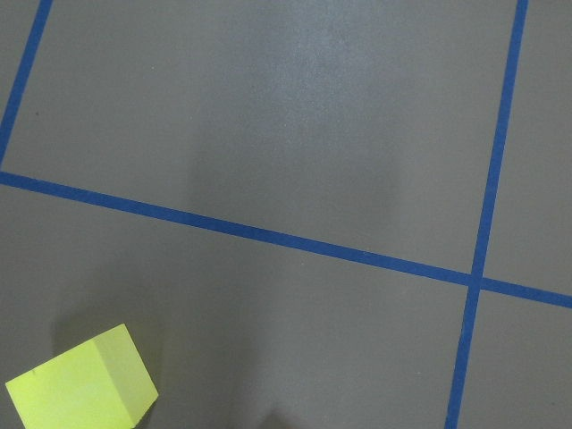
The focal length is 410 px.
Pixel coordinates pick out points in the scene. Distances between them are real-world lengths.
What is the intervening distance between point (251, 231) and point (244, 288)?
4.5cm

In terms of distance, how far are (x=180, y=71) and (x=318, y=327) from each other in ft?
0.77

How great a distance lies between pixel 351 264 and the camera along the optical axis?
333 mm

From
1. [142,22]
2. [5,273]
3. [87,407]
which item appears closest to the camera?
[87,407]

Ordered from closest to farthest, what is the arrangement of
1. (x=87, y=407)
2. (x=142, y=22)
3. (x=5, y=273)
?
(x=87, y=407) → (x=5, y=273) → (x=142, y=22)

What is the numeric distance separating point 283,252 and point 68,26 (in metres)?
0.26

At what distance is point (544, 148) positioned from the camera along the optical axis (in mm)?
353

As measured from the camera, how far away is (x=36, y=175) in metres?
0.32

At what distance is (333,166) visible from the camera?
34.0cm

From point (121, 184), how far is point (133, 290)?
0.08m

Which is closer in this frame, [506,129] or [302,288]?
[302,288]

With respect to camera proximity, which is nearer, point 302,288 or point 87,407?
point 87,407

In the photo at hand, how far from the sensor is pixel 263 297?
0.33 meters

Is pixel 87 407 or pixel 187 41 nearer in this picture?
pixel 87 407

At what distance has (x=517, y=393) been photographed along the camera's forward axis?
332 mm

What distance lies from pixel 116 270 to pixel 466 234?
11.14 inches

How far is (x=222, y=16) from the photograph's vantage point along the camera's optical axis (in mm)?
346

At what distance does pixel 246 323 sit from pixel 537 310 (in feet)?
0.79

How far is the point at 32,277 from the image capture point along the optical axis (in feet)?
1.04

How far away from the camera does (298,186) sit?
13.24 inches

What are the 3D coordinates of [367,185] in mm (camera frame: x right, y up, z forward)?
(67, 23, 340)

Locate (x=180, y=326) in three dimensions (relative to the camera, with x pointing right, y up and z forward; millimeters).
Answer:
(-82, -88, 320)

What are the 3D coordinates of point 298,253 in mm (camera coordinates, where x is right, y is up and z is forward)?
(10, -32, 331)
